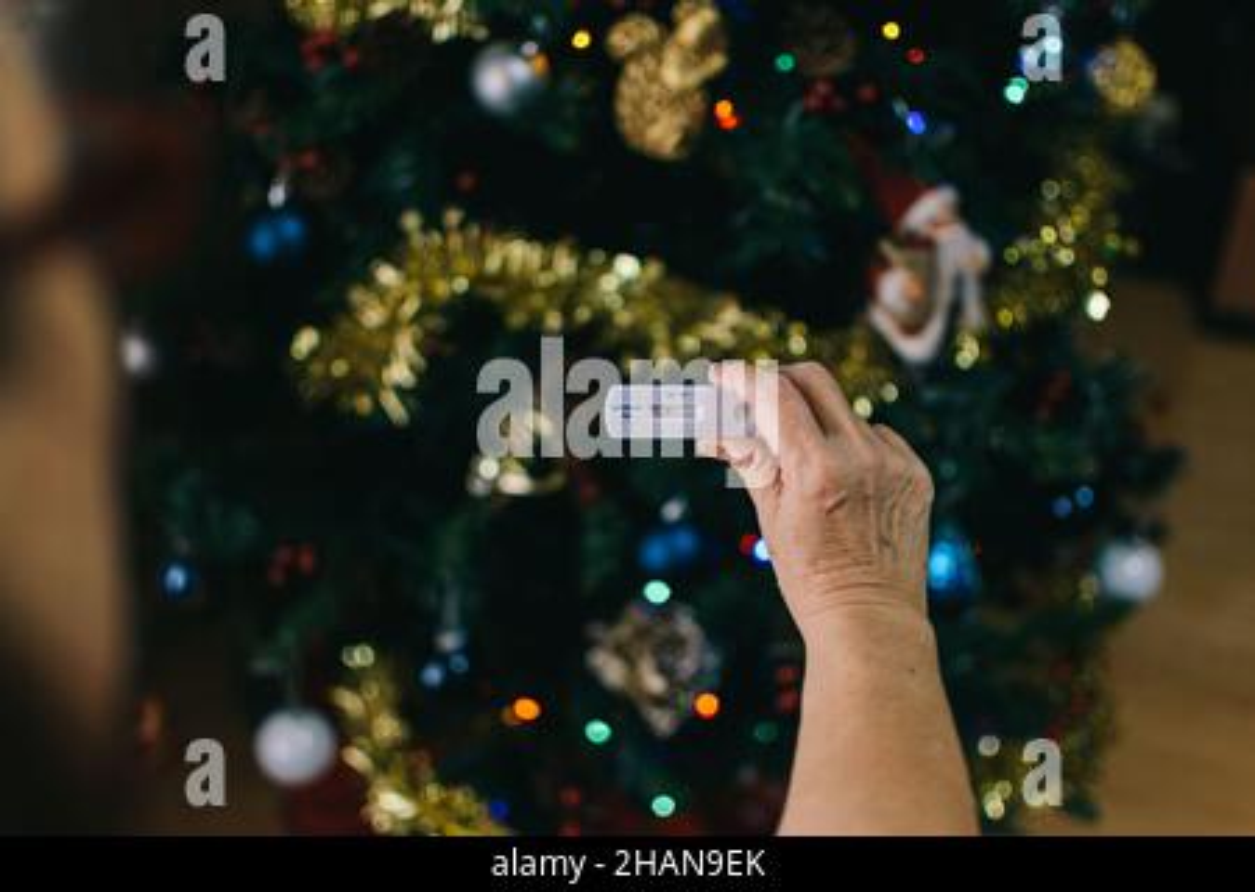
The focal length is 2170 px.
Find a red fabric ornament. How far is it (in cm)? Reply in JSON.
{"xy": [921, 263], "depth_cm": 133.4}
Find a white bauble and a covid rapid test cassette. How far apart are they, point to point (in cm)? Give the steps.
White bauble: at (294, 745), depth ≈ 146.5 cm
Covid rapid test cassette: at (673, 413), depth ≈ 93.0 cm
Gap across the image ≈ 32.7 cm
Depth gap = 146.5 - 93.0 = 53.5 cm
Distance = √(gap across the image² + depth gap²) = √(32.7² + 53.5²) = 62.7 cm
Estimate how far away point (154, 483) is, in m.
1.503
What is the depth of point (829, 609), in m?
0.897
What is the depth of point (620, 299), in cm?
132.9
